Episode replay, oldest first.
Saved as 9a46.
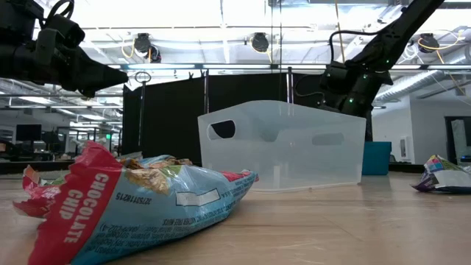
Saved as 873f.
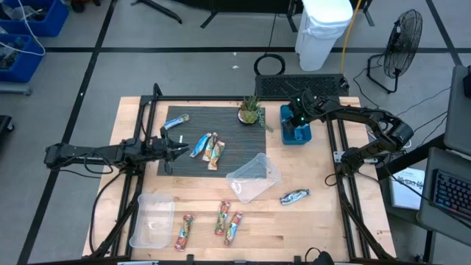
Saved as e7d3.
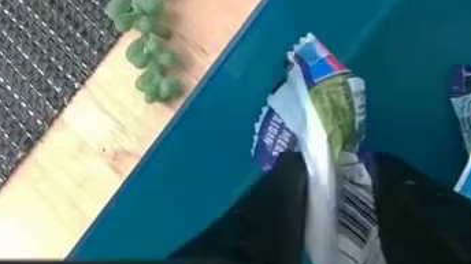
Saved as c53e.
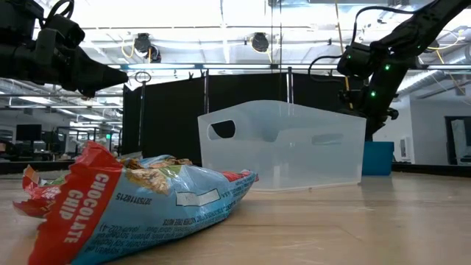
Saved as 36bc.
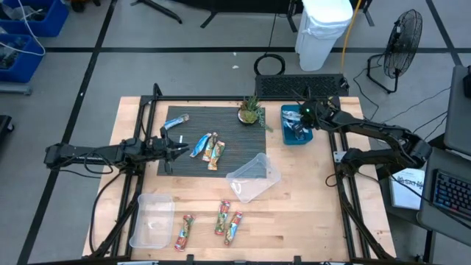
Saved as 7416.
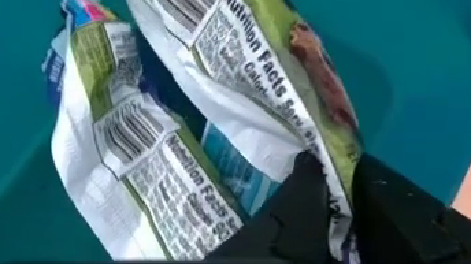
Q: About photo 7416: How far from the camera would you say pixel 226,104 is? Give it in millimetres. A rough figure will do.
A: 113
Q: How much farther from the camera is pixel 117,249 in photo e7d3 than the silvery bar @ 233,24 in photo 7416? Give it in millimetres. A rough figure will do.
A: 63
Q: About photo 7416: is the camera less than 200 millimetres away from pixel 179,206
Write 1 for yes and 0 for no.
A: 1
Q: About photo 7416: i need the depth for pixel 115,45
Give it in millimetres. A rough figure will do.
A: 134
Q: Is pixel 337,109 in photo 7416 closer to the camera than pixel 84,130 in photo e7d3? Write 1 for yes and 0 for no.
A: 1
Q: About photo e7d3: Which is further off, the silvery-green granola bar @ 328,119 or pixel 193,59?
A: pixel 193,59
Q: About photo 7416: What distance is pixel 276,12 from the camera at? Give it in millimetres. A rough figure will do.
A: 102
